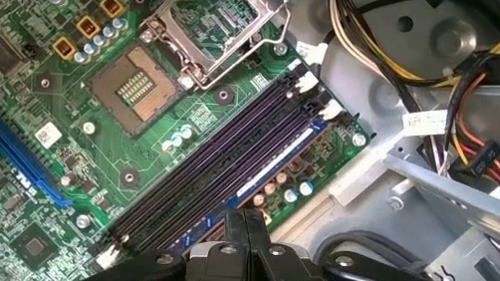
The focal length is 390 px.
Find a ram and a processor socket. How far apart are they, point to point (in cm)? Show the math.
Ram: pixel (276, 159), depth ≈ 21.2 cm
Processor socket: pixel (136, 84), depth ≈ 23.2 cm
Gap in the image plane ≈ 8.9 cm
Depth gap = 23.2 - 21.2 = 2.0 cm
Straight-line distance = sqrt(gap in the image plane^2 + depth gap^2) = sqrt(8.9^2 + 2.0^2) = 9.1 cm
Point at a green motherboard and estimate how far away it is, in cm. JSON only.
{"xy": [48, 46], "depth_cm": 23.1}
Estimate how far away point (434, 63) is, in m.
0.244
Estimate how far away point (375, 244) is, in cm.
24.2
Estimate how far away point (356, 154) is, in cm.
23.6
